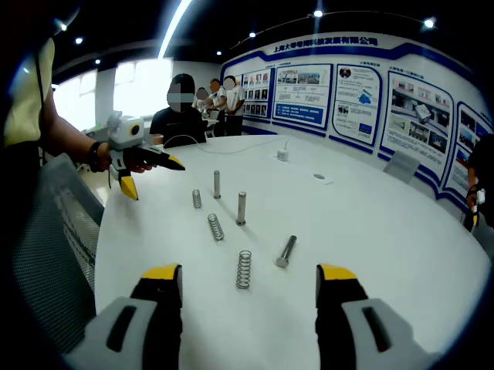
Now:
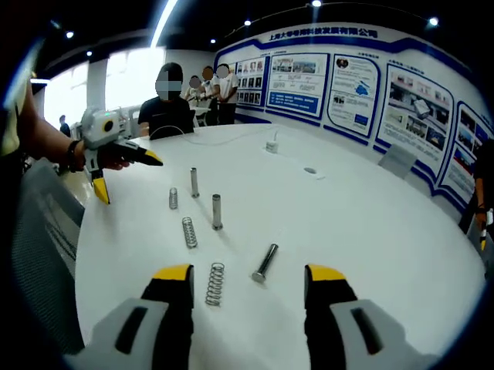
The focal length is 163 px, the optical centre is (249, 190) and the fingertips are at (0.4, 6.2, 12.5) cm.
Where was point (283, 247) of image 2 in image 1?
[300, 239]
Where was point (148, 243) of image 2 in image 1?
[175, 237]
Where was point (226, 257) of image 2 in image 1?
[251, 247]
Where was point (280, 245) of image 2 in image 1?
[298, 238]
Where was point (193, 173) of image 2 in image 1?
[216, 175]
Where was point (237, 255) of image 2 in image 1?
[260, 246]
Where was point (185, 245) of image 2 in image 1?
[212, 238]
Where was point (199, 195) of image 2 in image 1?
[220, 196]
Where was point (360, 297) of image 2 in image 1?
[371, 296]
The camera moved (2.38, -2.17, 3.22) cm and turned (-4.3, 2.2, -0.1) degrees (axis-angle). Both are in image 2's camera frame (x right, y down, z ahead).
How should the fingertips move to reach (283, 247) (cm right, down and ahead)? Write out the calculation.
Same point in image 1: (300, 239)
Lens distortion: small
Corrected for the turn = (300, 239) rotated by (4.3, -2.2, 0.1) degrees = (292, 226)
Shift in y = 226 - 247 = -21 px
Pixels from centre = 226 - 190 = 36 px
Depth = (focal length × move down - pixels from centre × move ahead) / shift = (163 × (-2.17) - 36 × 3.22) / (-21) = (-353.71 - 115.92) / (-21) = -469.63 / (-21) = 22.4 cm
Right of the camera ≈ 5.0 cm
Down from the camera ≈ 8.2 cm
Offset = (right, down, depth) - fingertips = (5.0, 8.2, 22.4) - (0.4, 6.2, 12.5) = (4.6, 2.0, 9.9) cm
Would the fingertips close on that exact spot? no
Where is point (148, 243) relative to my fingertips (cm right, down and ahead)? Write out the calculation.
Same point in image 1: (175, 237)
Lens distortion: too large to triangulate
Depth ≈ 19.4 cm
Right of the camera ≈ -14.6 cm
Down from the camera ≈ 7.7 cm
Offset = (right, down, depth) - fingertips = (-14.6, 7.7, 19.4) - (0.4, 6.2, 12.5) = (-15.0, 1.5, 6.9) cm
Would the fingertips close on that exact spot? no
